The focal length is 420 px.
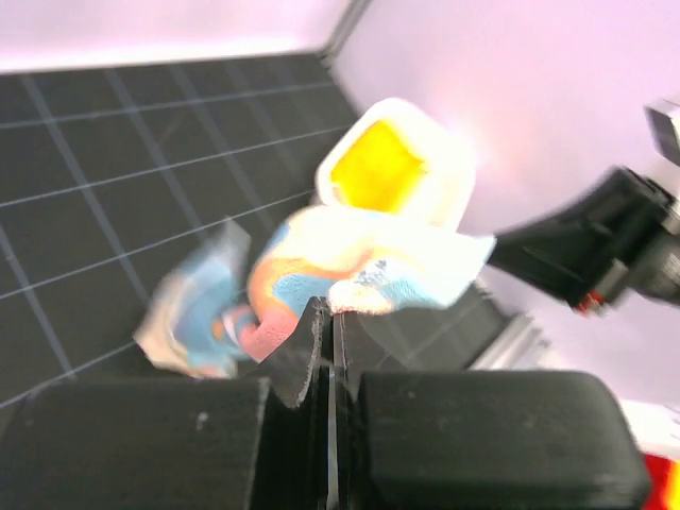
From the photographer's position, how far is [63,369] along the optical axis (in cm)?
44.4

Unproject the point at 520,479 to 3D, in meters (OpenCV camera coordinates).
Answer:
(0.013, 0.016, 0.029)

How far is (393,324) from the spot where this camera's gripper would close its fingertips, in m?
0.557

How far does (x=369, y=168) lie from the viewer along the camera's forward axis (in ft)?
2.501

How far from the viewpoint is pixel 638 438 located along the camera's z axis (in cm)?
49.5

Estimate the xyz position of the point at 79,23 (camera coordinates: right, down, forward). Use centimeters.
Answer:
(-36.2, -32.3, 57.0)

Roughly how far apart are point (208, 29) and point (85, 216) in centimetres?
39.9

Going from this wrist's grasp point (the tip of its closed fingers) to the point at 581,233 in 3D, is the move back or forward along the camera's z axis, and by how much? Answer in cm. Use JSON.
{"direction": "forward", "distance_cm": 15.1}

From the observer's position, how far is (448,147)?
843mm

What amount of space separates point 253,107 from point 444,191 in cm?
40.5

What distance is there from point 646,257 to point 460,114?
0.608 m

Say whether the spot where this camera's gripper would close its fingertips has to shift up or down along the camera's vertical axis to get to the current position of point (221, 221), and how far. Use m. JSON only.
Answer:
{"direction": "up", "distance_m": 0.071}

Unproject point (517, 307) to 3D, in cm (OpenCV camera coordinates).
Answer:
(38.2, 10.8, 89.6)

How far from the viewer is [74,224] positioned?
512 millimetres

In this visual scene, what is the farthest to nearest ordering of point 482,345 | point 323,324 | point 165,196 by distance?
point 482,345 → point 165,196 → point 323,324

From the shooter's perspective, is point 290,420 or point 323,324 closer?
point 290,420

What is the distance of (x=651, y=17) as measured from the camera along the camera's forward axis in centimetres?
58.0

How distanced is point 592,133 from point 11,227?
0.838 meters

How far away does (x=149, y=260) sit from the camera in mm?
539

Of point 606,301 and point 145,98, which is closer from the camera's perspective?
point 606,301

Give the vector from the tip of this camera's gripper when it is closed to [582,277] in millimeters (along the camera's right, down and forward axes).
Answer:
(186, -3, 163)

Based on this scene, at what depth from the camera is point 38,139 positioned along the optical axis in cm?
53.4

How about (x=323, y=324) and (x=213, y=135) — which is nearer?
(x=323, y=324)

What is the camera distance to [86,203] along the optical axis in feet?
1.739

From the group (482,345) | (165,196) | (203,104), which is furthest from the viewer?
(482,345)

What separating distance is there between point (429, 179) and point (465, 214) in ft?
0.358

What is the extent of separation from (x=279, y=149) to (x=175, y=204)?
0.727ft
